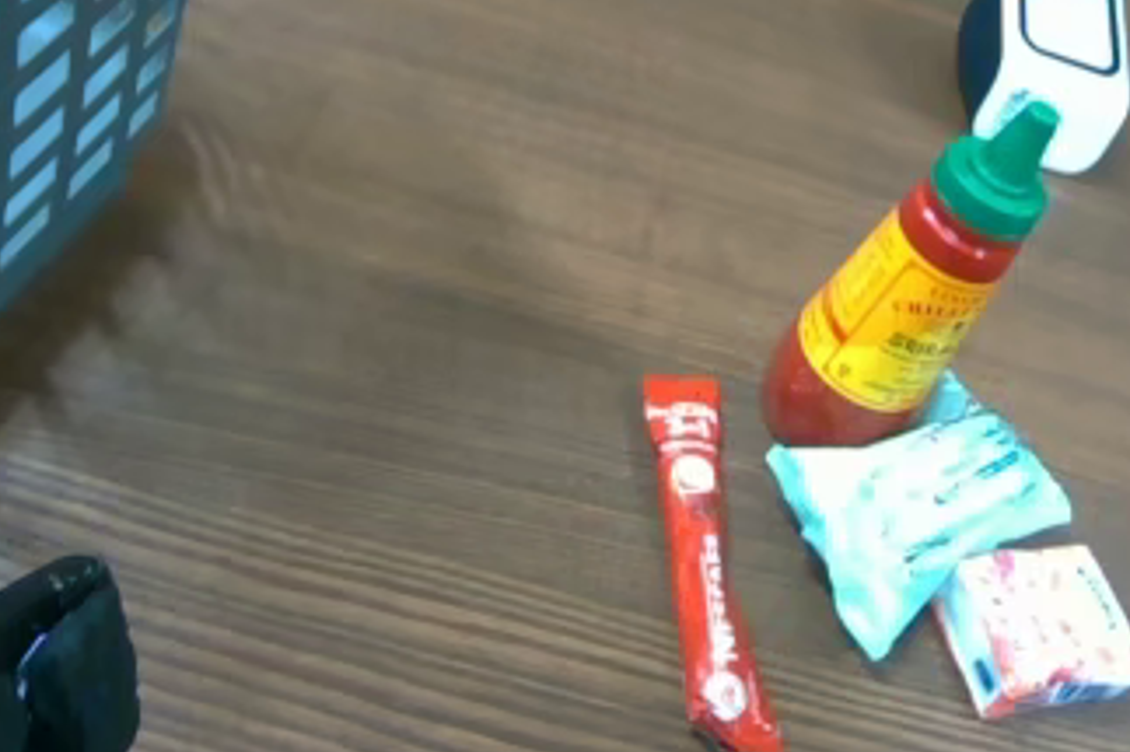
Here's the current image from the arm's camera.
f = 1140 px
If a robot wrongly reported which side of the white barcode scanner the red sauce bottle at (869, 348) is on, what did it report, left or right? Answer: Right.
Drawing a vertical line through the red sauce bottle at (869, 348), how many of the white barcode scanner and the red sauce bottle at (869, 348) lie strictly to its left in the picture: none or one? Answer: None.
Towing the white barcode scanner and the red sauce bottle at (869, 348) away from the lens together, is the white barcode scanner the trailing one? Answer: No.
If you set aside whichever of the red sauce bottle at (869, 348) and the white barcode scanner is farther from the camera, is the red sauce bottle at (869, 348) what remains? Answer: Yes.
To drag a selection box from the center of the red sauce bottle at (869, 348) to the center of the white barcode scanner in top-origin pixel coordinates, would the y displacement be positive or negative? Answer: Negative.
